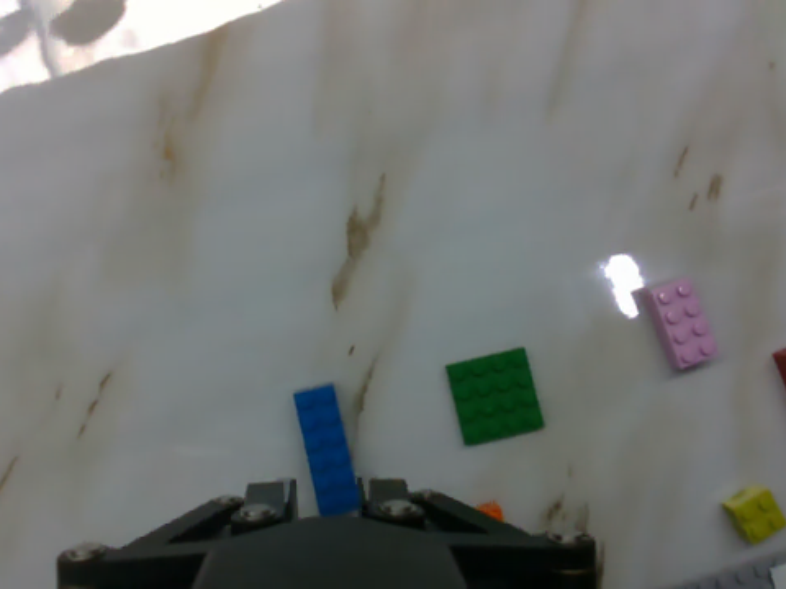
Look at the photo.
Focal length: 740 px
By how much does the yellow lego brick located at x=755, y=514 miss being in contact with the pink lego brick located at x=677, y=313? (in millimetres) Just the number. 53
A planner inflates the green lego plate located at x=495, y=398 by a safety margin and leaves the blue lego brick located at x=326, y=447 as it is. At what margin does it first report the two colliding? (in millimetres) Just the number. 44
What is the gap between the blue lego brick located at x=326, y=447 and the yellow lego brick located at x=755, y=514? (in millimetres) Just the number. 142
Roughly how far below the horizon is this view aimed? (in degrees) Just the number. 84
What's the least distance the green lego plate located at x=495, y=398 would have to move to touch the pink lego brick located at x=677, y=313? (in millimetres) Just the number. 50
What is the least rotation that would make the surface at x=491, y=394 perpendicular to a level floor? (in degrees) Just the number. 89
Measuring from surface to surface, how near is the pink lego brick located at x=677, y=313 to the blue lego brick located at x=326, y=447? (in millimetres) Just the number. 125
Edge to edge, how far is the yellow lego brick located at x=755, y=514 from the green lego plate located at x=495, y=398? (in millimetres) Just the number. 76
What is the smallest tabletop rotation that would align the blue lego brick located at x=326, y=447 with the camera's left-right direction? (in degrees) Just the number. 77
